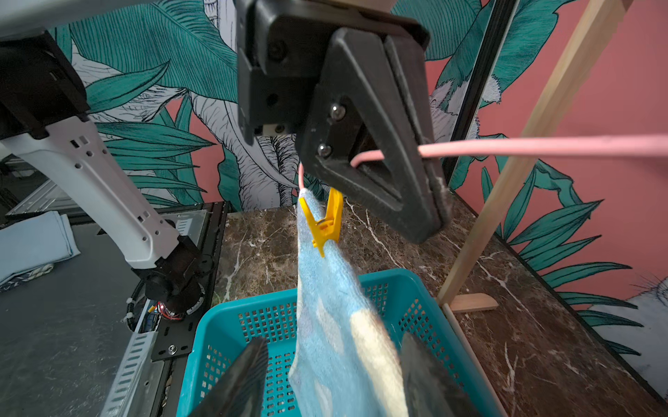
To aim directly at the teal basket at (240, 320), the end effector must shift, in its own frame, down.
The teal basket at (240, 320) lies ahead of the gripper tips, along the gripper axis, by 0.193 m.
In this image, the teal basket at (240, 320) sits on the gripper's left.
